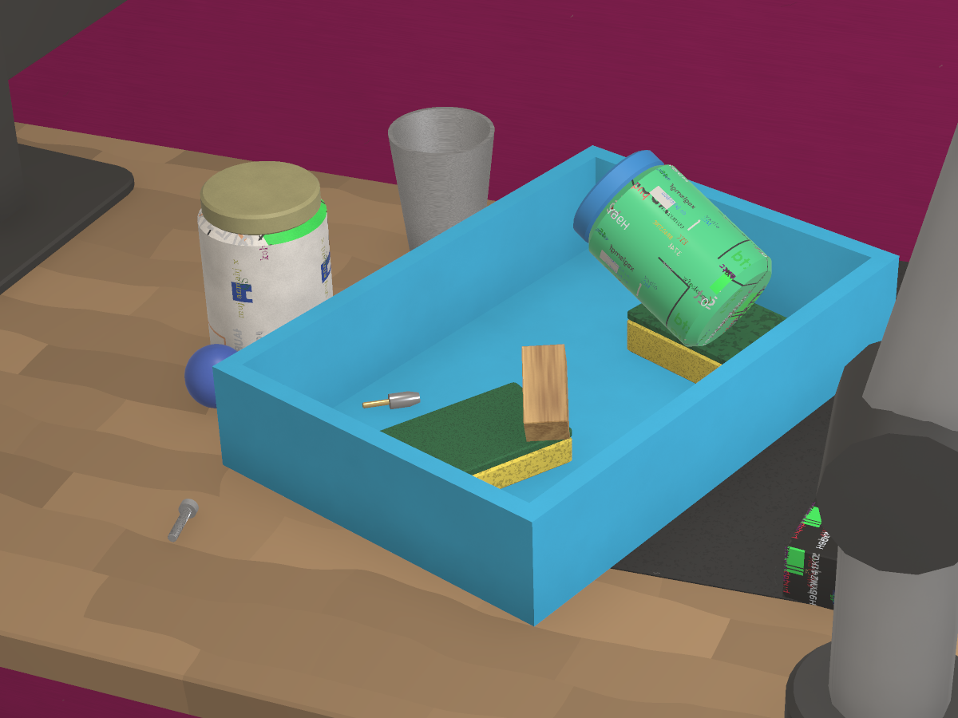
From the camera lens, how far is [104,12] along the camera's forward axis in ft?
6.092

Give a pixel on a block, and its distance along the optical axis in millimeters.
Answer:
[545,392], 1436 millimeters

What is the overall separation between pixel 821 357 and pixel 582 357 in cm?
16.9

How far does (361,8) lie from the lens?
78.52 inches

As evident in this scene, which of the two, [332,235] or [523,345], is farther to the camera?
[332,235]

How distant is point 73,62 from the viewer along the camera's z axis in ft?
7.025

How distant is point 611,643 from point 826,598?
0.423 feet

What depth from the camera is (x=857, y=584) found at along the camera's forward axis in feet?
3.829

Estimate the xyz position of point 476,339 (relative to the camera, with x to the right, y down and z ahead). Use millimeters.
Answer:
(-2, -14, 1601)

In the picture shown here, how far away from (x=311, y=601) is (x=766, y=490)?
29.6cm

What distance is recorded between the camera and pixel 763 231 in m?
1.593

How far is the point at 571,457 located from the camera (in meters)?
1.471

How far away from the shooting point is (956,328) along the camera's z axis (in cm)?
106.9

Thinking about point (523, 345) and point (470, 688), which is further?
point (523, 345)

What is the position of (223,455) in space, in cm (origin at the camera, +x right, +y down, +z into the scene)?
(-16.3, 6.1, 148.2)

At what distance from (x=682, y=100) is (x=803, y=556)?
67.5 centimetres

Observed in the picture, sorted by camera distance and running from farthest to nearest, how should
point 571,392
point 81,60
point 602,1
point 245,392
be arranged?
point 81,60
point 602,1
point 571,392
point 245,392

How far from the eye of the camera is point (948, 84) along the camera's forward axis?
1.828 meters

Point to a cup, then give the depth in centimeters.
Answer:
(441,167), 163.7 centimeters
